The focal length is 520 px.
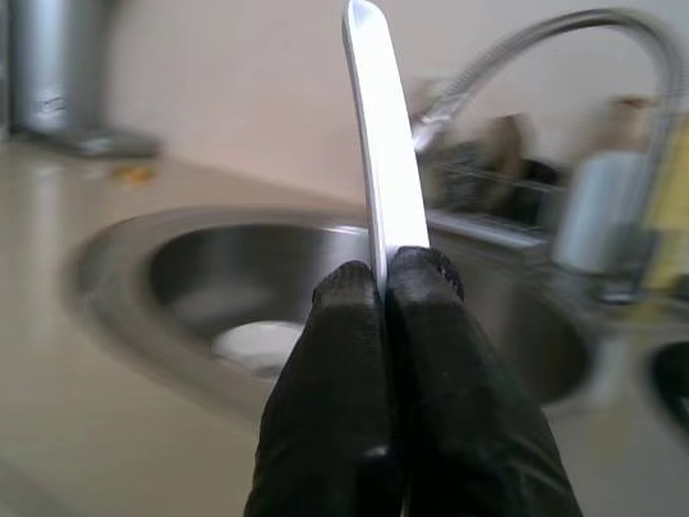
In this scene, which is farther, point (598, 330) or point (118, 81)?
point (118, 81)

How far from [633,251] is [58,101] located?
0.83 metres

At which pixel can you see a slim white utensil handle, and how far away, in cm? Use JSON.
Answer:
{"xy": [384, 129], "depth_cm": 11.2}

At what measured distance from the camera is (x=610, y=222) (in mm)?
539

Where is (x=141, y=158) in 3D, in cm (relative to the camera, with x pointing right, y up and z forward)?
(-32.4, 16.0, 80.9)

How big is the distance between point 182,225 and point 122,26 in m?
0.56

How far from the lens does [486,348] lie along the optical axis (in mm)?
67

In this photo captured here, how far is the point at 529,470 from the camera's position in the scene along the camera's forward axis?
6.2 centimetres

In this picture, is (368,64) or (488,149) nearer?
(368,64)

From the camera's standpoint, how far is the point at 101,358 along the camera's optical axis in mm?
236

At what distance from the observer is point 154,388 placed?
22.0 cm

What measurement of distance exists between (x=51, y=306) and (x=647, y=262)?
480 millimetres

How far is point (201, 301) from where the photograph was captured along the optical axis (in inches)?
20.58

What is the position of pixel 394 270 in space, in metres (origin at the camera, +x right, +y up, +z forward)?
(0.009, -0.002, 0.092)

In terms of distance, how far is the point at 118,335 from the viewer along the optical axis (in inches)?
10.25

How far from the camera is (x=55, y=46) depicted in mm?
778

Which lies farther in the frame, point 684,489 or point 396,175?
point 684,489

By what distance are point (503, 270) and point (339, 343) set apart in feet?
1.65
